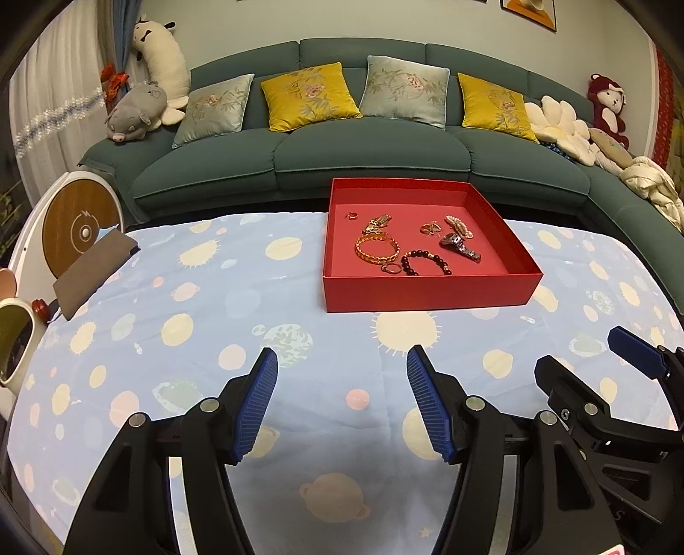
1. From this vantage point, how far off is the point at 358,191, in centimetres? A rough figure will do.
41 centimetres or so.
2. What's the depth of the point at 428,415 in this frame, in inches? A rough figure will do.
The camera is 3 inches from the point at 428,415.
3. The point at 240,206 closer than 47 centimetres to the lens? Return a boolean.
False
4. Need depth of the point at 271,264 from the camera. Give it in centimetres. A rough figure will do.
Looks like 33 centimetres.
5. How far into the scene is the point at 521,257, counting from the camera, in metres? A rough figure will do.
I'd say 0.27 metres.
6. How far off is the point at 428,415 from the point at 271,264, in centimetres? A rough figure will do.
Somewhere around 28 centimetres.
